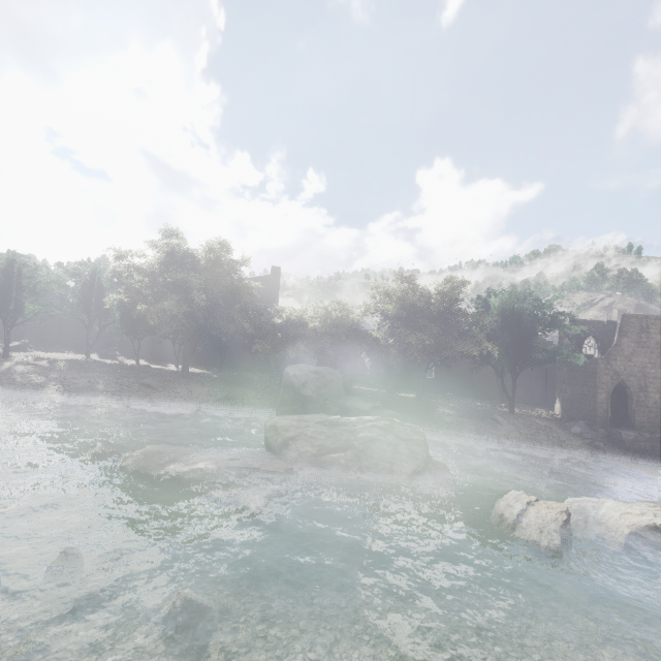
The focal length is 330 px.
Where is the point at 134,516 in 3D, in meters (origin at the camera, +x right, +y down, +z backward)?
(-6.47, 6.16, -10.92)

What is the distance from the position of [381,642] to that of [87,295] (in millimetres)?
35552

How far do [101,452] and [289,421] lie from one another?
7819mm

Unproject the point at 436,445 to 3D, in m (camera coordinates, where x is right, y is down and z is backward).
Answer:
(7.30, 7.94, -22.80)

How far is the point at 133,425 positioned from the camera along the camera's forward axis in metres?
18.4

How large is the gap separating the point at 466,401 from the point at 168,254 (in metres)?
32.1

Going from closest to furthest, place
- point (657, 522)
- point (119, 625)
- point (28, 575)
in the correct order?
point (119, 625) → point (28, 575) → point (657, 522)

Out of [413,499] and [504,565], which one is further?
[413,499]

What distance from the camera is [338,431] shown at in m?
15.2

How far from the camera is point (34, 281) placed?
25.9 metres

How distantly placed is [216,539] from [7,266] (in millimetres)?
27099

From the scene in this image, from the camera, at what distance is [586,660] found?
732 centimetres

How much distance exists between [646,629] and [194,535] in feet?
40.7

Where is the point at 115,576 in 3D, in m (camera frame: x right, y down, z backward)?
(-5.28, 6.04, -8.10)

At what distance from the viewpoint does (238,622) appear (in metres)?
7.30

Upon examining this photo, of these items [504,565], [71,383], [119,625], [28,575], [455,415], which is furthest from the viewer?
[455,415]

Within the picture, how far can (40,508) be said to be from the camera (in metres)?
10.8

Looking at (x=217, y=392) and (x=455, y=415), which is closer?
(x=217, y=392)

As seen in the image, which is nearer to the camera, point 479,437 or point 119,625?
point 119,625

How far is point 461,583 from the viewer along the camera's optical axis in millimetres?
9711

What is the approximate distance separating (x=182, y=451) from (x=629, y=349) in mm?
35133

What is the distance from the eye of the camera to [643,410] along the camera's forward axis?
27891mm

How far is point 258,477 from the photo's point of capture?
12492mm
